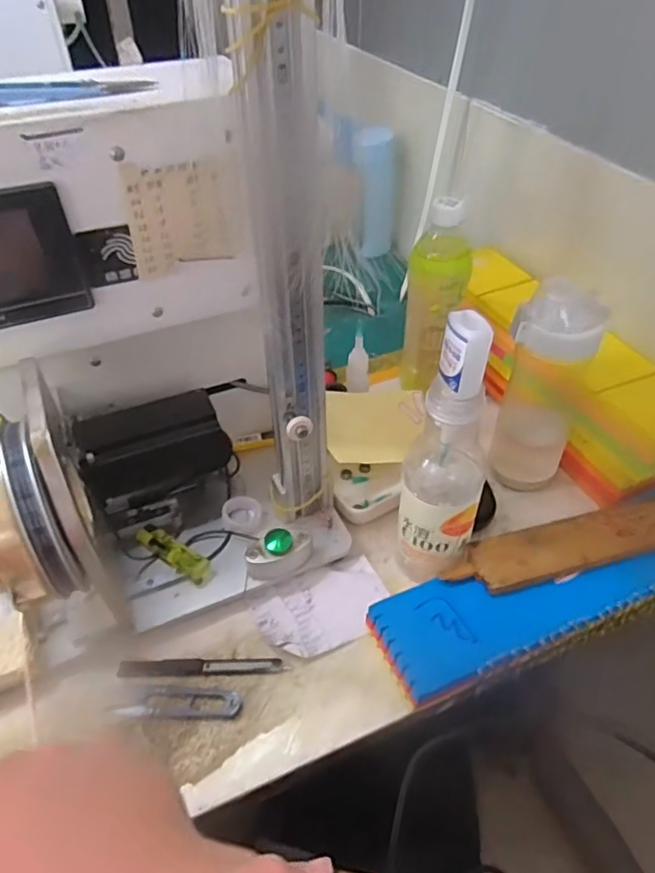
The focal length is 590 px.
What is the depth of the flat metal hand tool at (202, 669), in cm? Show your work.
Edges: (118, 669), (285, 667)
True span across the view ≈ 12.6 cm
Span in pixels = √((285 - 118)² + (669 - 667)²) = 167 px
Distance from the camera = focal length · true span / span in pixels = 590 · 12.6 / 167 = 44.5 cm
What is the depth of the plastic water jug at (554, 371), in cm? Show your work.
Edges: (573, 285), (503, 485)
True span across the view ≈ 18.6 cm
Span in pixels = √((573 - 503)² + (485 - 285)²) = 212 px
Distance from the camera = focal length · true span / span in pixels = 590 · 18.6 / 212 = 51.8 cm
